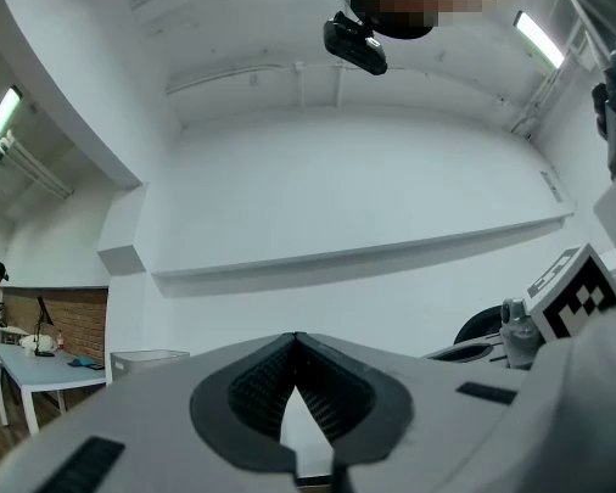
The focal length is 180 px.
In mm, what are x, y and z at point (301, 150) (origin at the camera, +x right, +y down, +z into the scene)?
(-43, -752, 1337)

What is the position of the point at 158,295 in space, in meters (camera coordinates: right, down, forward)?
(-0.997, 0.333, 0.986)

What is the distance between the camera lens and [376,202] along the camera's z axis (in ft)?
3.801

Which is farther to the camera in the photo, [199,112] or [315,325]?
[199,112]

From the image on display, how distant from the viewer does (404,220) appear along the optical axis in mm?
1112

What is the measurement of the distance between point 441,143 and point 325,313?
6.193 feet

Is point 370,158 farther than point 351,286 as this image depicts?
Yes

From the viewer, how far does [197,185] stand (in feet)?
3.962

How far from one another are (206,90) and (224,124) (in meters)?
0.386

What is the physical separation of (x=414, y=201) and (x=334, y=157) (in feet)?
2.162

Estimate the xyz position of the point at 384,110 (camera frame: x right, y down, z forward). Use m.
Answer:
(0.831, -1.435, 1.631)

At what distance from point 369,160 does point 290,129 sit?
2.401ft

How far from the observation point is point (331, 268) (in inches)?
45.23

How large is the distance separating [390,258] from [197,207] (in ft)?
4.452

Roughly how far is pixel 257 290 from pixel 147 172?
125.2cm

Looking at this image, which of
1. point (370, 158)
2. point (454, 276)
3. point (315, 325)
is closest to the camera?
point (315, 325)

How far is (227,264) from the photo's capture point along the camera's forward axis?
98.5 centimetres

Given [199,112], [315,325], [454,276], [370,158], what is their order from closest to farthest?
[315,325]
[454,276]
[370,158]
[199,112]

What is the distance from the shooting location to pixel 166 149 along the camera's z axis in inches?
50.17

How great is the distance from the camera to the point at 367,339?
3.263 feet

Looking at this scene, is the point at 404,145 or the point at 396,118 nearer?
the point at 404,145

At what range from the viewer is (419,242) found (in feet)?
3.688

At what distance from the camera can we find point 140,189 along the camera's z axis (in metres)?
0.994
